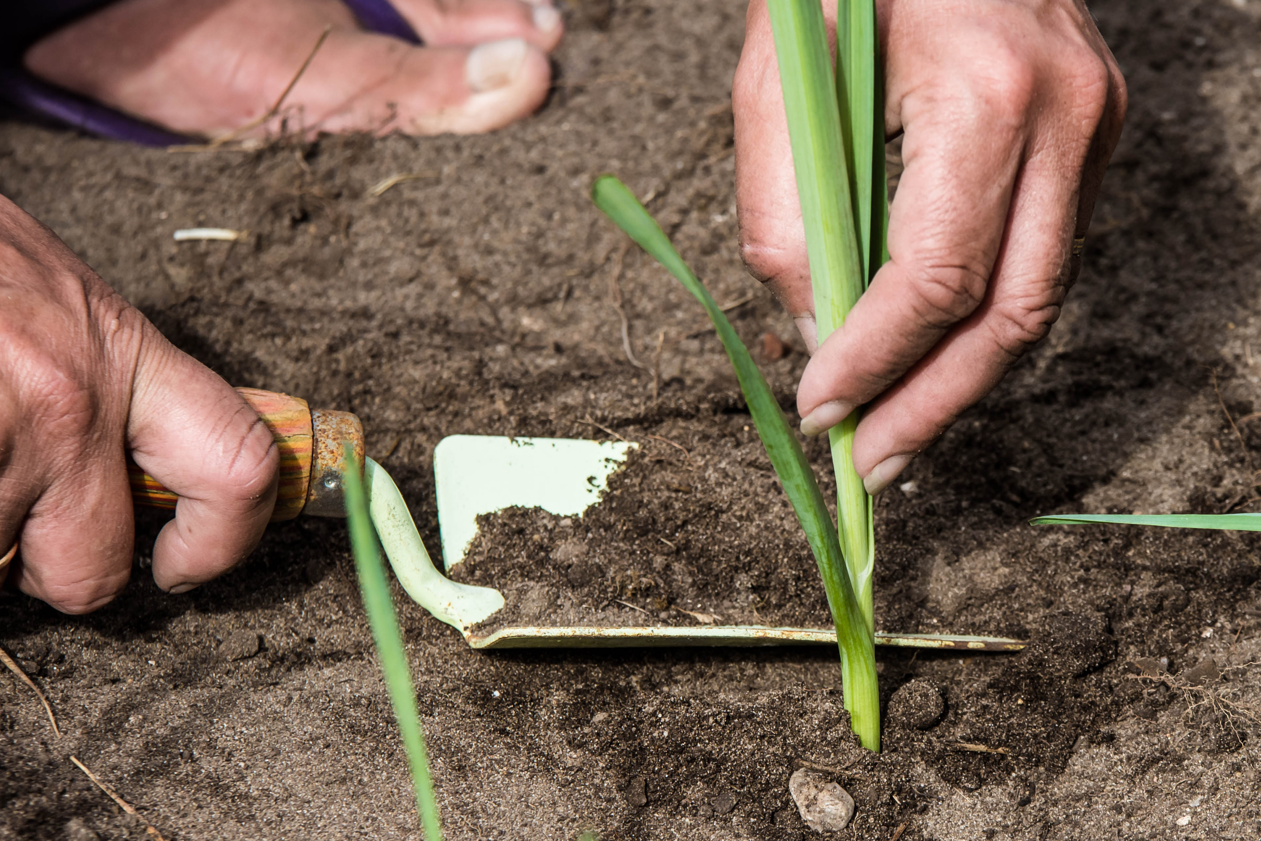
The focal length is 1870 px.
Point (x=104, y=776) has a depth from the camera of 412 mm.
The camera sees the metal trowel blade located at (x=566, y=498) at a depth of 468 mm.
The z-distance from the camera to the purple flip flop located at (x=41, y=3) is 578 mm.
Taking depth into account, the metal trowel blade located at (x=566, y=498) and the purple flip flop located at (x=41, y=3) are 261 mm apart.
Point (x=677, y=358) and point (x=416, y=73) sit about 146 mm from each other.
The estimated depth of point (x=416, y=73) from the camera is 590 mm.
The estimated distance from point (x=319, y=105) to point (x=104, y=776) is 256 mm.
